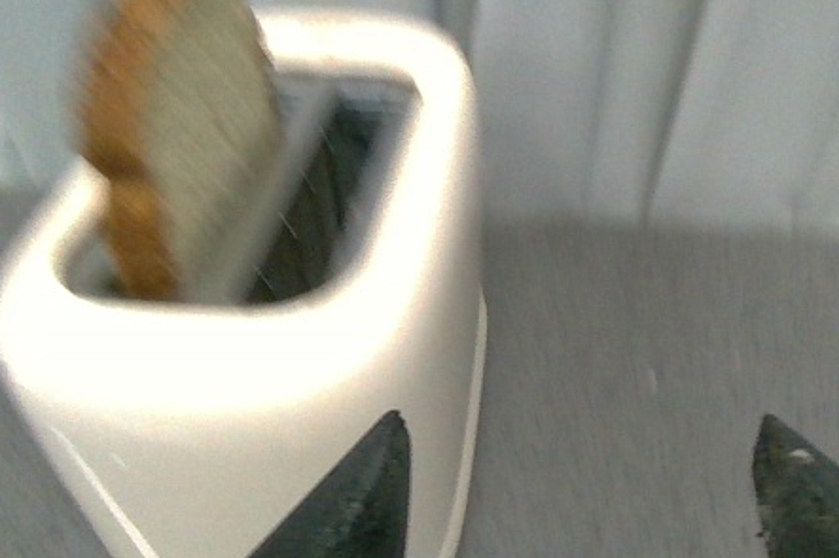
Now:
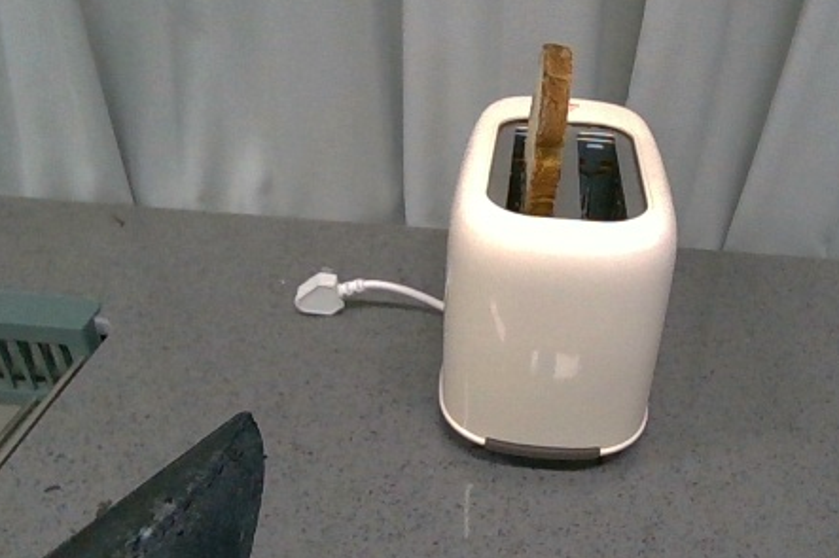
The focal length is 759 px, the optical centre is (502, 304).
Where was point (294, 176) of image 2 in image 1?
[42, 129]
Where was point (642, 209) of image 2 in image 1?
[361, 269]
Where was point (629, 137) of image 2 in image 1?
[416, 95]
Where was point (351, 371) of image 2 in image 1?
[37, 458]
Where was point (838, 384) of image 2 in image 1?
hidden
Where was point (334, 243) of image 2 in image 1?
hidden
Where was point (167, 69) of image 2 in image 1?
out of view
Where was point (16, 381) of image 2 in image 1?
out of view
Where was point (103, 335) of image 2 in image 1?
out of view
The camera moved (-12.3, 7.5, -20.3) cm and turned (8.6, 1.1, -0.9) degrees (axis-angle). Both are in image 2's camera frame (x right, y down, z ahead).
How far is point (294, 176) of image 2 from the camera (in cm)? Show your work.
Match in image 1: (42, 129)
Lens distortion: small
Corrected for the turn = (42, 129) rotated by (-8.6, -1.1, 0.9) degrees = (35, 237)
Parallax in x = 35 - 294 = -259 px
Pixels from centre = 35 - 502 = -467 px
Depth = (focal length * move right - pixels from centre * move ahead) / parallax = (759 * (-12.3) - (-467) * (-20.3)) / (-259) = (-9335.7 - 9480.1) / (-259) = -18815.8 / (-259) = 72.6 cm
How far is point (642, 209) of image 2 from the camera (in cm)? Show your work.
Match in image 1: (361, 269)
Lens distortion: small
Corrected for the turn = (361, 269) rotated by (-8.6, -1.1, 0.9) degrees = (345, 381)
Parallax in x = 345 - 642 = -297 px
Pixels from centre = 345 - 502 = -157 px
Depth = (focal length * move right - pixels from centre * move ahead) / parallax = (759 * (-12.3) - (-157) * (-20.3)) / (-297) = (-9335.7 - 3187.1) / (-297) = -12522.8 / (-297) = 42.2 cm
